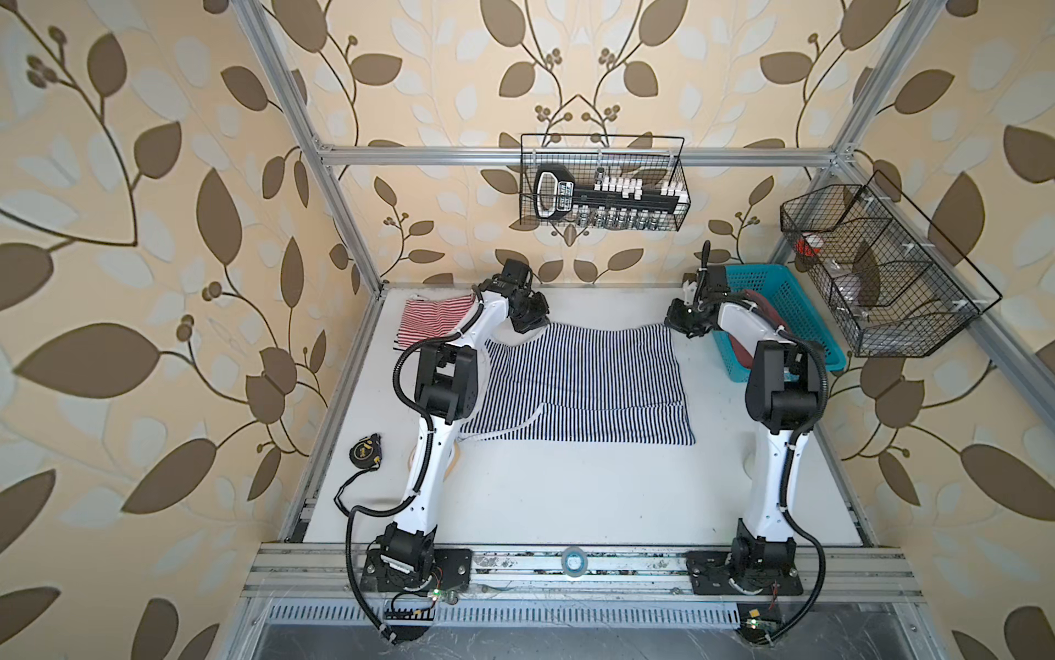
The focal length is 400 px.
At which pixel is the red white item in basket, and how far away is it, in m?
(815, 241), 0.885 m
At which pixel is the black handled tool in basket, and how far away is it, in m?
(557, 196), 0.853 m
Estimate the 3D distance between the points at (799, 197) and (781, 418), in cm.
51.2
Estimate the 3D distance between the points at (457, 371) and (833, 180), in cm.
96.9
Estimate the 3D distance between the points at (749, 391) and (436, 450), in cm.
51.7
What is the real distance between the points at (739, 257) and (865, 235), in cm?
37.5
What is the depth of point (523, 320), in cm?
96.5
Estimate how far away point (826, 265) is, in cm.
83.6
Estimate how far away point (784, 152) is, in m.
0.932
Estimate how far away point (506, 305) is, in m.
0.807
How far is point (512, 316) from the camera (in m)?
0.936
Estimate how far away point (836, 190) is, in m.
0.936
